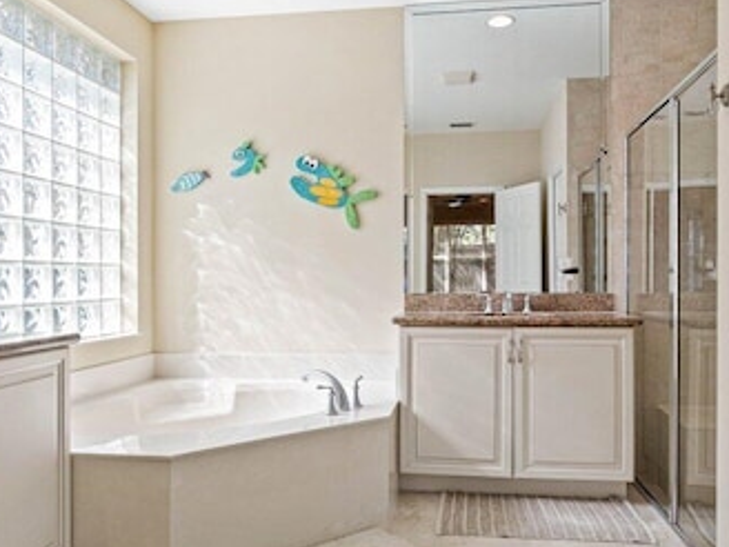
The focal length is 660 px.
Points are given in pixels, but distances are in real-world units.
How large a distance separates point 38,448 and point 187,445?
45 cm

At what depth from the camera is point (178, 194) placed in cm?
391

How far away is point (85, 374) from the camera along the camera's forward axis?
327 centimetres

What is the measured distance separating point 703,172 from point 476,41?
5.61ft

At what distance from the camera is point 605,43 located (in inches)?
137

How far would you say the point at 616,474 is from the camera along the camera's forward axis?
300 centimetres

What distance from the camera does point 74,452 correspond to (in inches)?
88.2

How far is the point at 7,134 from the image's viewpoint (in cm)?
288

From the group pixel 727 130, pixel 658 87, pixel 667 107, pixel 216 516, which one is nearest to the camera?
pixel 727 130

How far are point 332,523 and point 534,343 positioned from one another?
1.24 meters

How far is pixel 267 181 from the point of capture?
3.81 m

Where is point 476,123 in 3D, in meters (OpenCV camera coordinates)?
(0.63, -0.83, 3.63)

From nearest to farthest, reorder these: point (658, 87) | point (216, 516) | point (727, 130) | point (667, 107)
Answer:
point (727, 130) < point (216, 516) < point (667, 107) < point (658, 87)

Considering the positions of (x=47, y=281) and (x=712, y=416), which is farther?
(x=47, y=281)

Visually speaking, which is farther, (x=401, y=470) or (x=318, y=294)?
(x=318, y=294)

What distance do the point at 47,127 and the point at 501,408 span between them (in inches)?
98.4

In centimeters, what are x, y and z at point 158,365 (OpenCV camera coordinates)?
(-119, 54, 387)

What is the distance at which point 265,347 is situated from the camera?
12.5 ft

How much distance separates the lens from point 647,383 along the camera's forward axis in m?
2.95

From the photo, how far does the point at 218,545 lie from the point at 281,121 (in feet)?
7.72

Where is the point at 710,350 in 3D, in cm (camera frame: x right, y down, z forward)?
(120, 27, 221)

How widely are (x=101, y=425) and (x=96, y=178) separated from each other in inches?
52.9

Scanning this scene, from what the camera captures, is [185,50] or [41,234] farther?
[185,50]
